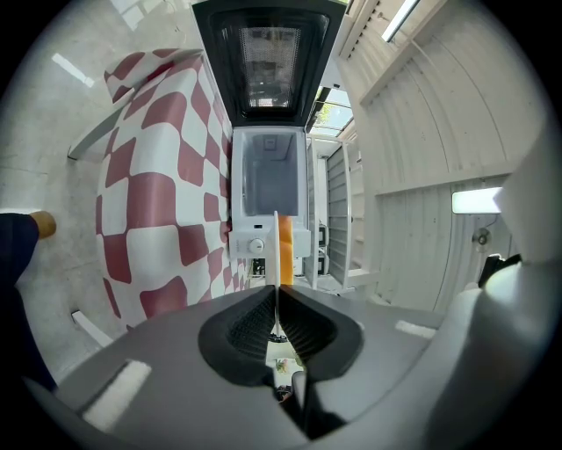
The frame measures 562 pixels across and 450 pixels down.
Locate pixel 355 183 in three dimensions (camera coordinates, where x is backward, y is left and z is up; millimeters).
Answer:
(-3184, -2004, 1014)

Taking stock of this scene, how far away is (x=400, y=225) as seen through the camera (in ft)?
5.485

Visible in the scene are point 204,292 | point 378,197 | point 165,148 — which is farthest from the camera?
point 378,197

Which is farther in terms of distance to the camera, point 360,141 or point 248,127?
point 360,141

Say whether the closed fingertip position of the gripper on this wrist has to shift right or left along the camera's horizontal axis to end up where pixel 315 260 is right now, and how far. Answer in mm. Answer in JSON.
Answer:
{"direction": "right", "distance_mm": 419}

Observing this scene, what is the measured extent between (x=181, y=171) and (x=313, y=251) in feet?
5.014

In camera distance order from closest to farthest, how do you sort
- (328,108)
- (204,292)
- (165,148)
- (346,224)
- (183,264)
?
(165,148), (183,264), (204,292), (346,224), (328,108)

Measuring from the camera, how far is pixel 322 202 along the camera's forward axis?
2105mm

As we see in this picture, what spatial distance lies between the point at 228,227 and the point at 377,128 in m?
3.125

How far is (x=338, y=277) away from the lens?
1.706 metres

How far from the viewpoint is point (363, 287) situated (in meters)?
2.208

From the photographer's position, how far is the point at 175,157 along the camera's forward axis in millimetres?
151

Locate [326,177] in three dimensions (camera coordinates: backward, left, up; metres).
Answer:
(-2.066, -0.767, 0.731)

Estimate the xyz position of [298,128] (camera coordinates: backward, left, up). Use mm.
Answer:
(-385, -61, 306)

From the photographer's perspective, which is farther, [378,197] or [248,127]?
[378,197]

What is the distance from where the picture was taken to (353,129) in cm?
350.0

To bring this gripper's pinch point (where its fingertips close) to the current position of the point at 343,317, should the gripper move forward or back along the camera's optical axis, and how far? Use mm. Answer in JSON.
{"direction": "back", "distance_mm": 61}

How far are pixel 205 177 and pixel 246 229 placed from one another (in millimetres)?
180

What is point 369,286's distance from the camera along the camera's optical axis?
6.984ft

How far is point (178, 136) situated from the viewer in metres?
0.150

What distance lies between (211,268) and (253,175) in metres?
0.470

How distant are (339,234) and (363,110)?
2.656m

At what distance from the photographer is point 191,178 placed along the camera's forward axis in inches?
7.96

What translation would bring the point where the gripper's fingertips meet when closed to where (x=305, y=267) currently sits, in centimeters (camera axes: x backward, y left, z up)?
(-181.1, -37.6, -64.4)

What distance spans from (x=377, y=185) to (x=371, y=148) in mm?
710

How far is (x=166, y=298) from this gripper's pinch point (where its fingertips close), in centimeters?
15.9

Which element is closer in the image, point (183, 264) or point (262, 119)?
point (183, 264)
